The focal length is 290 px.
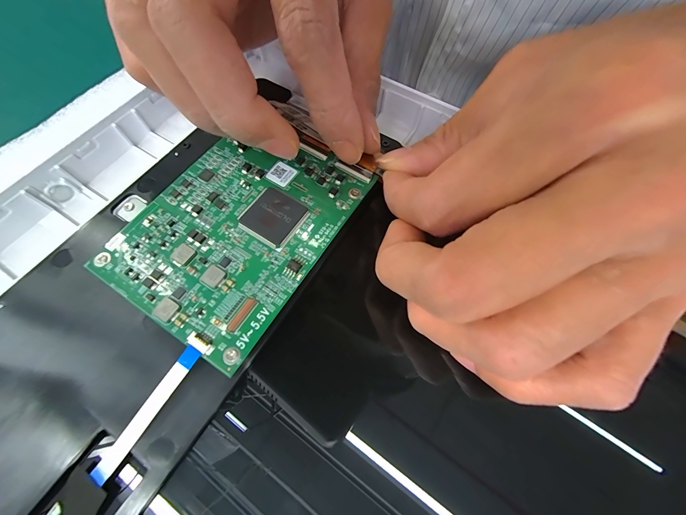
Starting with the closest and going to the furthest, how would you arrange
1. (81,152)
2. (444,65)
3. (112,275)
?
(112,275), (81,152), (444,65)

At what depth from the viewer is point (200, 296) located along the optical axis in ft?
0.336

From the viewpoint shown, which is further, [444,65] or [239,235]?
[444,65]

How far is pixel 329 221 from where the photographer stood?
0.116 m

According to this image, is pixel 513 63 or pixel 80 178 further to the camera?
pixel 80 178

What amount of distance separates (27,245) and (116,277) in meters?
0.057

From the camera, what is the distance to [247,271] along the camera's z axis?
107 millimetres

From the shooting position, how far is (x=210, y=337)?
97mm

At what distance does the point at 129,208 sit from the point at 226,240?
0.161 ft

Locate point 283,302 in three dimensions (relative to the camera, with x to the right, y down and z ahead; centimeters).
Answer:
(-2.1, 1.6, 10.3)

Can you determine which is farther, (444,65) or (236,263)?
(444,65)

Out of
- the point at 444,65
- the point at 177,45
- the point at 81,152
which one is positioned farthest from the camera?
the point at 444,65

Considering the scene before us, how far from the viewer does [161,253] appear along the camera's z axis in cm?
10.9

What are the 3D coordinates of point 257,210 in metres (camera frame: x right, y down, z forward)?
(-0.034, -0.019, 0.116)

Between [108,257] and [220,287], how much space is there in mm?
44

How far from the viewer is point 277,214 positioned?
0.378 feet

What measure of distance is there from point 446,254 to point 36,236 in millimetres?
165

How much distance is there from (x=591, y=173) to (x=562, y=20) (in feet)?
0.488

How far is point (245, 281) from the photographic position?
10.5 centimetres

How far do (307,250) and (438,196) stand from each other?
0.169ft

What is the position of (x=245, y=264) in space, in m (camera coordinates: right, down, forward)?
(-0.036, 0.003, 0.108)

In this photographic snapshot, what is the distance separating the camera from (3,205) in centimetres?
11.2

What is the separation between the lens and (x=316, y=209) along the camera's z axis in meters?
0.118
